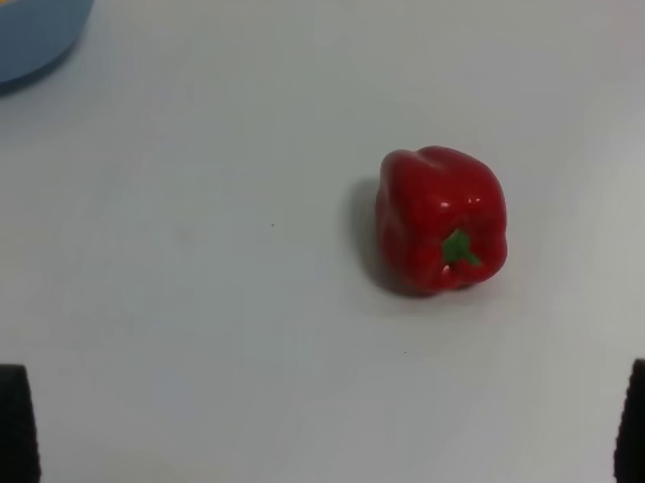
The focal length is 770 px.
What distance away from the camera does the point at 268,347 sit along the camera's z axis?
0.434 meters

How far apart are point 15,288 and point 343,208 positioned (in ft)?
0.675

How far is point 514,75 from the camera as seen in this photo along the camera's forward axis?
58.1 cm

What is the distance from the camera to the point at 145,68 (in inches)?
22.90

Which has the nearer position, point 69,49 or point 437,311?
point 437,311

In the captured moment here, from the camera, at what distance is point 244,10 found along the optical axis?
62.8cm

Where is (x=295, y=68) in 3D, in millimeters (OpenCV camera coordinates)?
(-21, -132, 585)

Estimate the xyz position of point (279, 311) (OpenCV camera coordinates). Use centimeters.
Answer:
(-2.5, 4.1, 44.9)

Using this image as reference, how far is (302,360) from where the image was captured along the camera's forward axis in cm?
43.0

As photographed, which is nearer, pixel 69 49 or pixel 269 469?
pixel 269 469

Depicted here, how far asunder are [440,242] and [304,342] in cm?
9.5

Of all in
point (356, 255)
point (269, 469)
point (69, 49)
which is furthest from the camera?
point (69, 49)

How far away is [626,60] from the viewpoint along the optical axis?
0.592 m

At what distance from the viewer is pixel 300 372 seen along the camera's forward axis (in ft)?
1.393

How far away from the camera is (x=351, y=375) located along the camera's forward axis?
42.4 cm

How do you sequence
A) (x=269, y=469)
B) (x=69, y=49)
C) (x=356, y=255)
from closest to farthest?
(x=269, y=469)
(x=356, y=255)
(x=69, y=49)

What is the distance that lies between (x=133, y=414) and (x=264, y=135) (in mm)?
219

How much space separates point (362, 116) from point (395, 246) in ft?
0.480

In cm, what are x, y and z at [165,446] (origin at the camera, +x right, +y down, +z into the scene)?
(-8.1, 10.5, 39.8)

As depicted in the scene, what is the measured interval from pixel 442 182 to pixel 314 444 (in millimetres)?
158

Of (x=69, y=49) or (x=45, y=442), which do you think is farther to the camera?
(x=69, y=49)

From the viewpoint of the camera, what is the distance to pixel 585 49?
60.1 centimetres

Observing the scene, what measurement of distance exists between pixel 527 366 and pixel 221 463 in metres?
0.174
